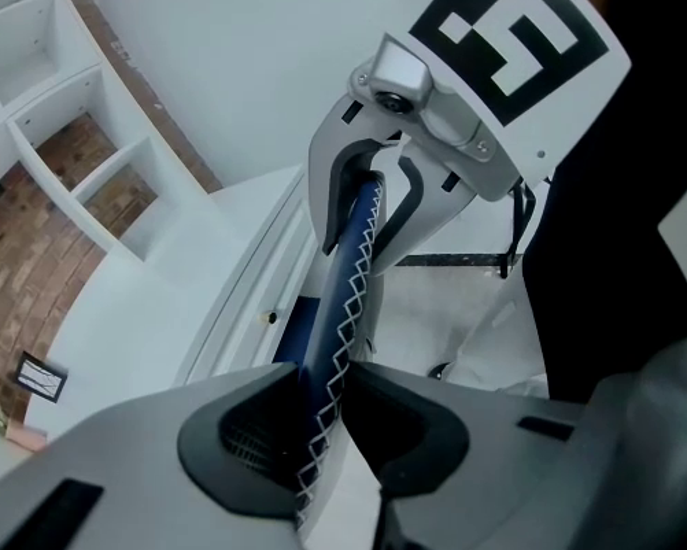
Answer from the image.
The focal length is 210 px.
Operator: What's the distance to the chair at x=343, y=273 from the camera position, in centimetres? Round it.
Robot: 12 centimetres
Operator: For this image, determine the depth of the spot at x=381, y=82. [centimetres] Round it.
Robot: 6 centimetres
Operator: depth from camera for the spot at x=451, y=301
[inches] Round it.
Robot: 36 inches
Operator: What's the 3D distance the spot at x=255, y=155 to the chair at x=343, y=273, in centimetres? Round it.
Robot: 86 centimetres
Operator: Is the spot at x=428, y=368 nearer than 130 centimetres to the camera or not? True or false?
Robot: True
